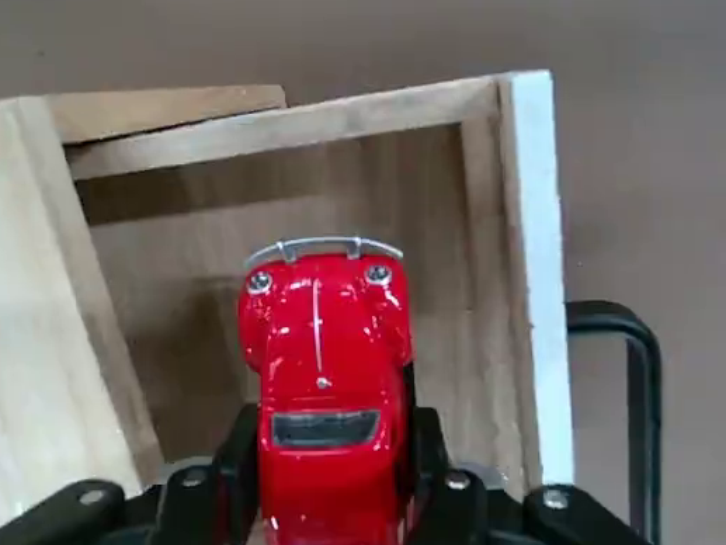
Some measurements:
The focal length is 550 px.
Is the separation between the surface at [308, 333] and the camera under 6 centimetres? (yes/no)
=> no
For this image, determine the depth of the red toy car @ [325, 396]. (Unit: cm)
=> 12.7 centimetres
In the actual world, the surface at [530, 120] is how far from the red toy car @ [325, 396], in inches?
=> 3.0 inches
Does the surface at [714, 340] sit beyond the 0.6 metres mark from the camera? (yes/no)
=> no
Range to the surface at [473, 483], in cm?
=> 10.6 centimetres
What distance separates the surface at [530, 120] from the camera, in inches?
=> 4.6 inches
